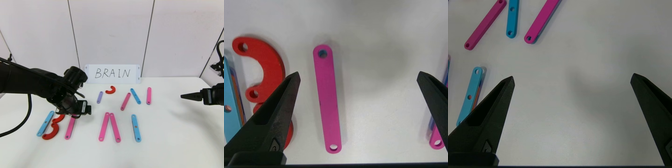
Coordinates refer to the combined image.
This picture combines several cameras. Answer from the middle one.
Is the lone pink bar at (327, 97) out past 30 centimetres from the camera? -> No
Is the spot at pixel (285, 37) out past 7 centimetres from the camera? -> Yes
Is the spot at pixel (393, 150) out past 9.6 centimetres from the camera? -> Yes
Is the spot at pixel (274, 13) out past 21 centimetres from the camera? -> No
